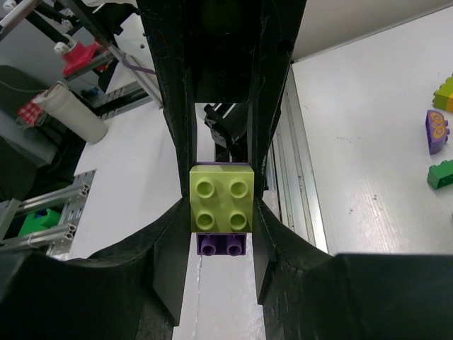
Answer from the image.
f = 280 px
Suppose both were swapped for identical balls at the same spots. Which ball would appear larger, the lime-green brick at pixel (221, 188) or the small green brick at pixel (439, 173)?
The lime-green brick

Which image half, left or right, should the arm drop a lid in so it is on the other side from the small green brick at pixel (439, 173)?
Left

If the camera pans left, will the purple brick at pixel (437, 132) drift toward the middle of the frame?
No

Which vertical line of a 3x3 composition grid lies farther from the purple brick at pixel (437, 132): right or left?
Left

Reading the scene right to left like a line of text, which comes first, the lime-green brick at pixel (221, 188) or the small green brick at pixel (439, 173)?
The small green brick

If the gripper ignored the item closer to the image's bottom edge, which of the lime-green brick at pixel (221, 188) or the purple brick at pixel (437, 132) would it pick?
The purple brick

